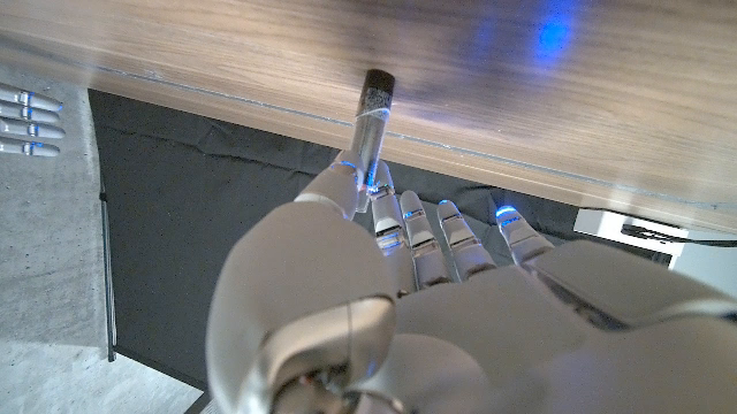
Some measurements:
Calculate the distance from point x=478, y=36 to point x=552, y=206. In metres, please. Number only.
0.636

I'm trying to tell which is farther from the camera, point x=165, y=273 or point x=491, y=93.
point x=165, y=273

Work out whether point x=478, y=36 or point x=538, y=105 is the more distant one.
point x=538, y=105

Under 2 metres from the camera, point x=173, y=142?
yep

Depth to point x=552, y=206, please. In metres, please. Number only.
0.600

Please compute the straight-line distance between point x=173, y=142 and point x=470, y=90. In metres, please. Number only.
0.842

